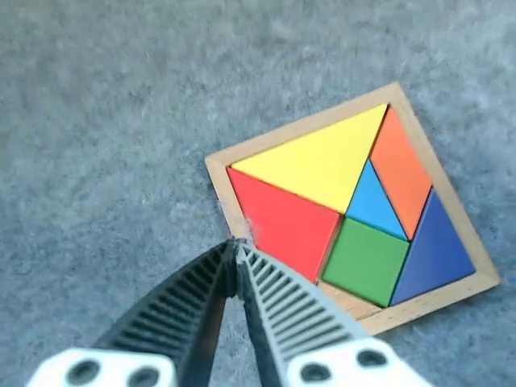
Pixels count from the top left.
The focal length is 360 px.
Distance between the light blue triangle seen at column 369, row 209 and the red triangle seen at column 293, row 229 please
approximately 42 mm

Let's figure out how wide the green square seen at column 366, row 258 is.
approximately 35 mm

What distance separates the red triangle seen at column 293, row 229 from the camera?
approximately 196 mm

